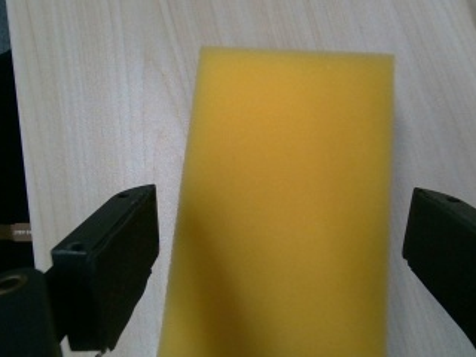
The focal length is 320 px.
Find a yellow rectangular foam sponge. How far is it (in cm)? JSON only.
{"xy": [277, 290], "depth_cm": 10.1}
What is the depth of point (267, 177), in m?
0.107
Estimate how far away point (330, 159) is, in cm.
10.6
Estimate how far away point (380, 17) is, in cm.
14.9
